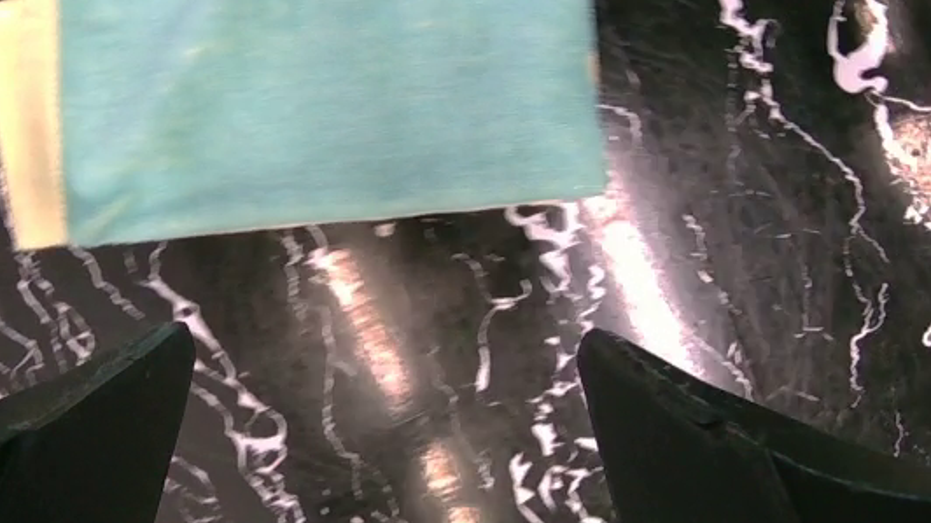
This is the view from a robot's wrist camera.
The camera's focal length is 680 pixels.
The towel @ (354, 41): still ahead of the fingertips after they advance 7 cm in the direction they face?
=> Yes
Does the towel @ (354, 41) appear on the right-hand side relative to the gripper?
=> No
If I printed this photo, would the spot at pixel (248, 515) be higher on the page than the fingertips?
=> No
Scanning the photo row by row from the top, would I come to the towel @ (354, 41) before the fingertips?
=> Yes
